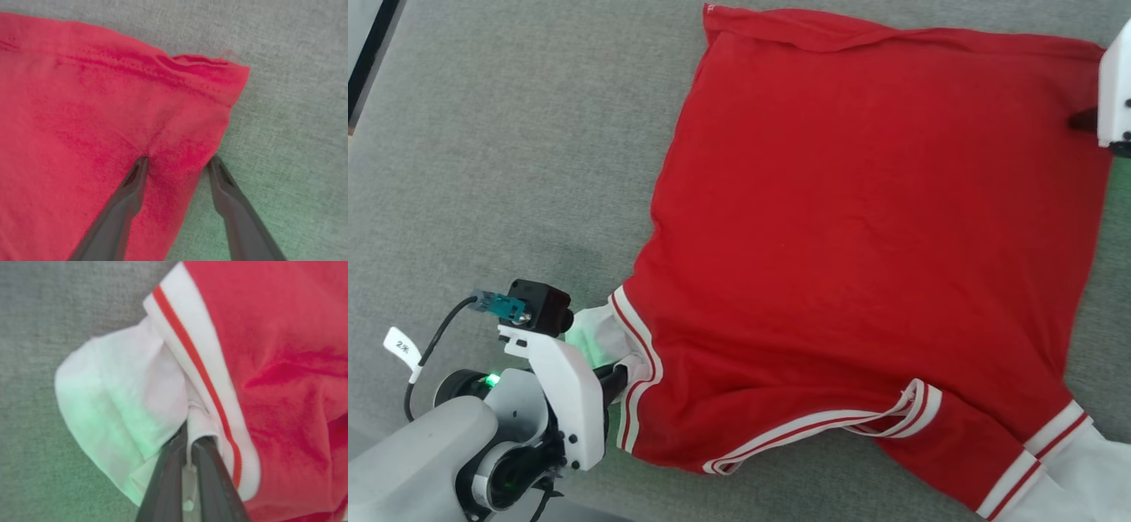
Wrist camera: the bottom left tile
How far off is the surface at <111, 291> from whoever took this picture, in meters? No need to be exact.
roughly 0.06 meters
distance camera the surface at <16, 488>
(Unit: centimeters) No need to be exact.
roughly 8 centimeters
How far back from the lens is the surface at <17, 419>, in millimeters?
roughly 71 millimeters
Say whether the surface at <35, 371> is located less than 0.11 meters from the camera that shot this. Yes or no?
yes
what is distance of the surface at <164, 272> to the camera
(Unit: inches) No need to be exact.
roughly 3 inches
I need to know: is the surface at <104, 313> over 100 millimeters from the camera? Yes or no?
no
